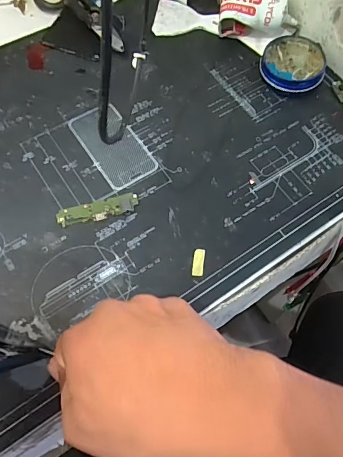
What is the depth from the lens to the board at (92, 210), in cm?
32.7
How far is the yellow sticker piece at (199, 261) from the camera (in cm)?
31.6
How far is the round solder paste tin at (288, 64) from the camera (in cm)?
39.4
